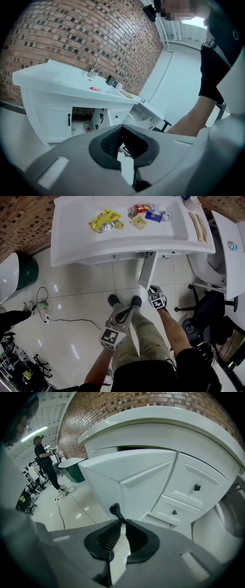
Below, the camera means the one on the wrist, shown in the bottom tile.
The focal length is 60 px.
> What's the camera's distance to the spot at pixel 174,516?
0.332 meters.
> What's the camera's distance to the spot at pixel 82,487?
1.154 meters.
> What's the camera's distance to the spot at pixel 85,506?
0.773 meters.
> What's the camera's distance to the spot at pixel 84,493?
0.983 meters.
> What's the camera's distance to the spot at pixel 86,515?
0.674 meters.
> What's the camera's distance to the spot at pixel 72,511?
0.703 meters.
